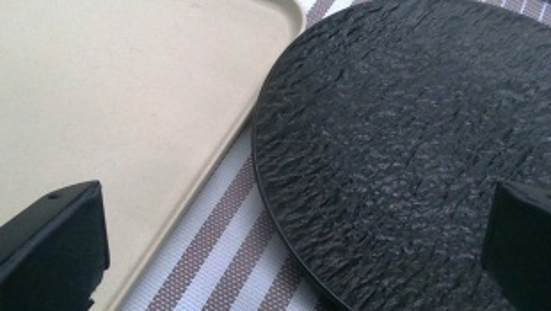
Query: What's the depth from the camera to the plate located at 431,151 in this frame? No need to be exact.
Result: Approximately 21 cm
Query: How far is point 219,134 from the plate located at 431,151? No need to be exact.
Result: Approximately 12 cm
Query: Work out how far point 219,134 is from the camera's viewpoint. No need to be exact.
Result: Approximately 22 cm
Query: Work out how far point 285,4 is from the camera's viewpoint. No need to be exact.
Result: Approximately 26 cm
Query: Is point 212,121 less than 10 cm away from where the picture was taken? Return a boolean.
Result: False
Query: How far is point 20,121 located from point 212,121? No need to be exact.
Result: Approximately 12 cm
